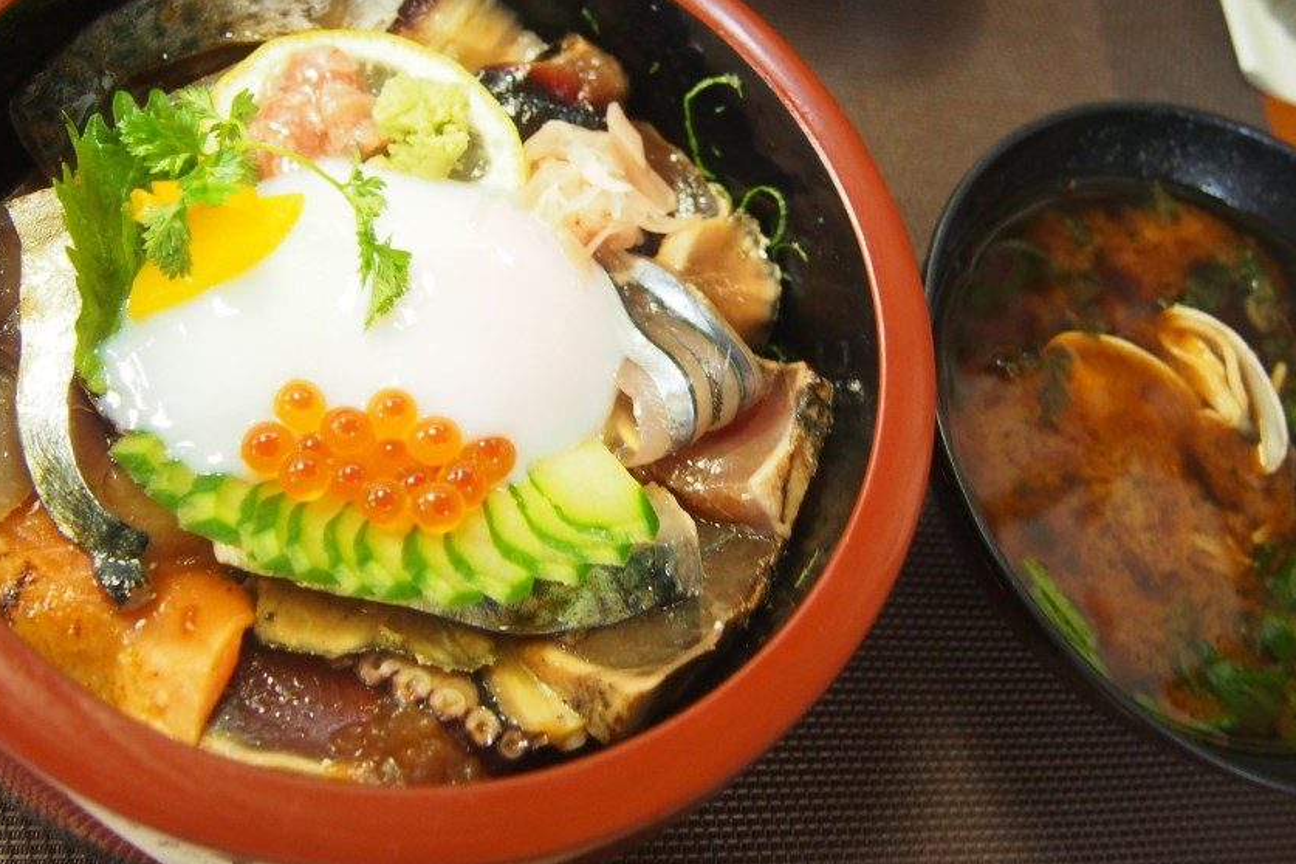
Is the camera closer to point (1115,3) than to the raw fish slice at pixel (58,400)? No.
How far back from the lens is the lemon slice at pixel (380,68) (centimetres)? 28.4 cm.
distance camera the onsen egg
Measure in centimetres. 25.7 cm.
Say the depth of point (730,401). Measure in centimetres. 27.0 cm.
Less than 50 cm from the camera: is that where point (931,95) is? Yes.
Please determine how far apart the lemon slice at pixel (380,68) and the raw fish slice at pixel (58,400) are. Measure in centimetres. 8.0 cm.
